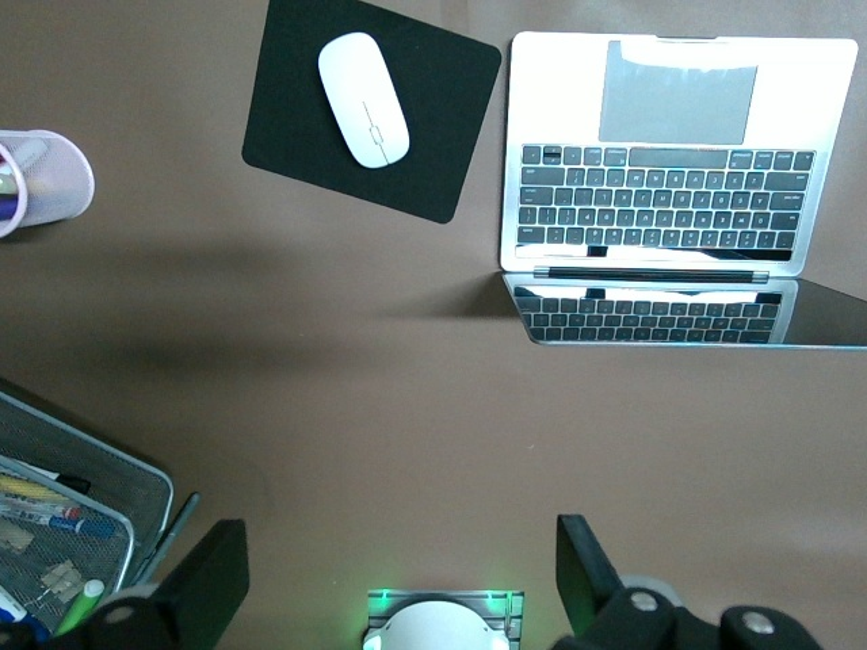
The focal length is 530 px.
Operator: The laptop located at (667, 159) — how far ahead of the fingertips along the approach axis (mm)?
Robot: 338
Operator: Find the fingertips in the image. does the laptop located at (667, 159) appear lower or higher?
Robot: higher
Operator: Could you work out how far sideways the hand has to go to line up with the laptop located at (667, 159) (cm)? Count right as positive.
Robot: 22.2
